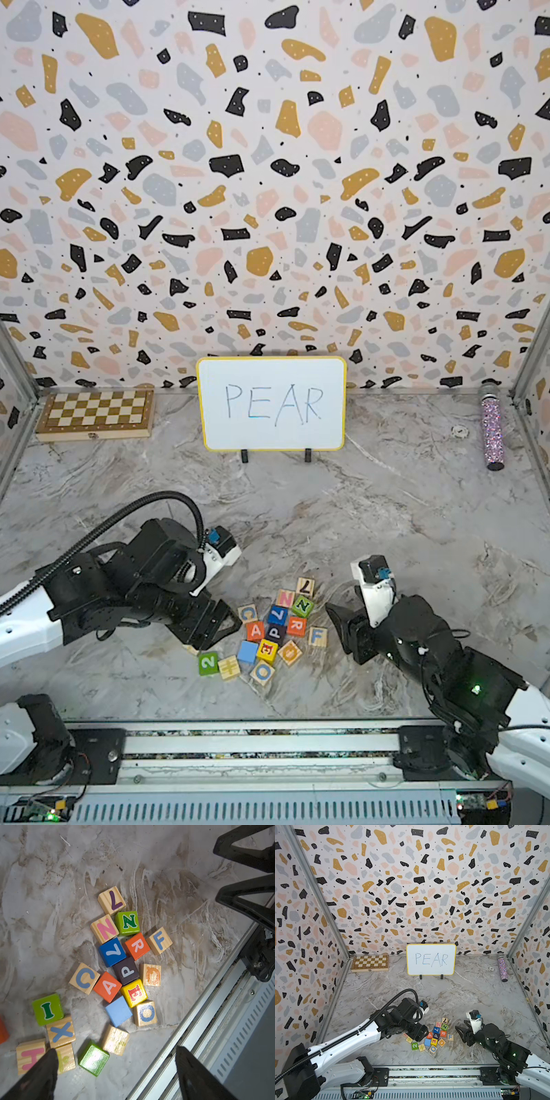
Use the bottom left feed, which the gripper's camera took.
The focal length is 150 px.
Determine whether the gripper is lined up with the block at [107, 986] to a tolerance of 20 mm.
No
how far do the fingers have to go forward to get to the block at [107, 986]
Around 11.3 cm forward.
